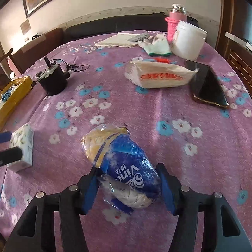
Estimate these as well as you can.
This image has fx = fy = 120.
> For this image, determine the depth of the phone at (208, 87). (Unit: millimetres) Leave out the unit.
185
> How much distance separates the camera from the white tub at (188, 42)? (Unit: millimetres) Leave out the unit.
222
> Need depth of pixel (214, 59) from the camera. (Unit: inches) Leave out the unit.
9.1
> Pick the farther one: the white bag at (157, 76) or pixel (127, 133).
white bag at (157, 76)
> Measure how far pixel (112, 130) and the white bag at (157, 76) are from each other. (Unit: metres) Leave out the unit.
0.115
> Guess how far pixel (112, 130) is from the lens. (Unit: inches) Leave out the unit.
4.6
